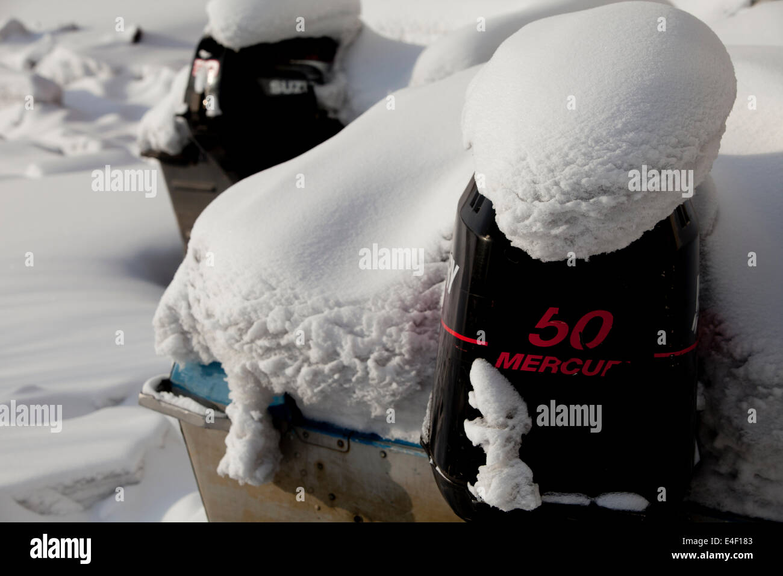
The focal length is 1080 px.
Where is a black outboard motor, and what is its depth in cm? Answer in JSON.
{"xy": [572, 365], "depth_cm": 143.0}
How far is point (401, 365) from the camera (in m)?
1.697
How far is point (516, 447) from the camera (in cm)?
147.3
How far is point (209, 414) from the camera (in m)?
1.921
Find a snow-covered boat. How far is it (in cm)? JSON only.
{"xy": [305, 463], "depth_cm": 187.9}
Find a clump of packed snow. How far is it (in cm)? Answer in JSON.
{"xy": [500, 441], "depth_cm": 146.7}
